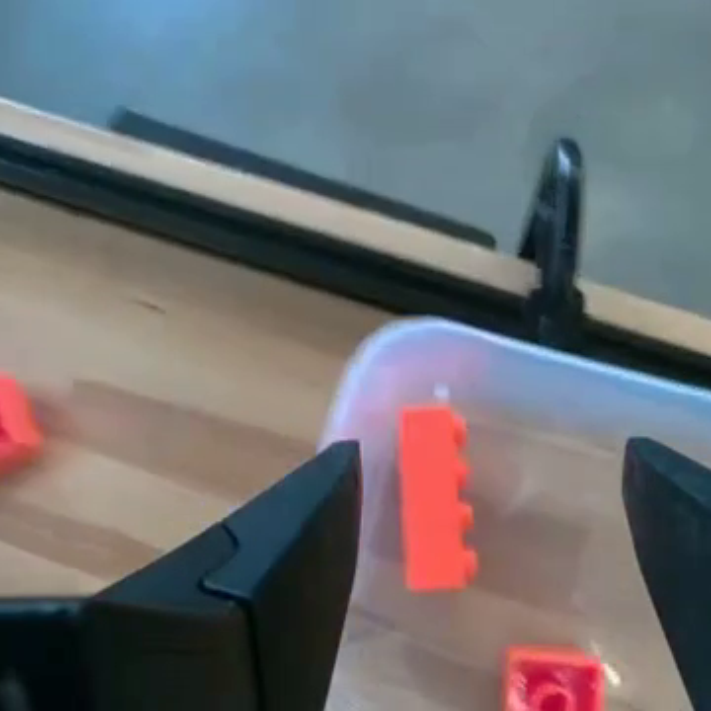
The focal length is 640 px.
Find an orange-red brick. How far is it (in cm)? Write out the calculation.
Position in the image: (437, 500)
Edges: (427, 403), (442, 590)
Span in pixels = sqrt((442 - 427)**2 + (590 - 403)**2) = 188 px
True span ~ 6.6 cm
Distance = focal length * true span / span in pixels = 640 * 6.6 / 188 = 22.5 cm
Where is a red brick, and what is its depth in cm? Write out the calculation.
Position in the image: (555, 684)
Edges: (502, 678), (603, 678)
Span in pixels = 603 - 502 = 101 px
True span ~ 3.4 cm
Distance = focal length * true span / span in pixels = 640 * 3.4 / 101 = 21.5 cm
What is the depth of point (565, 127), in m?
1.253
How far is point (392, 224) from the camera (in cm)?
29.3
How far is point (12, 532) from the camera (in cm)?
25.4
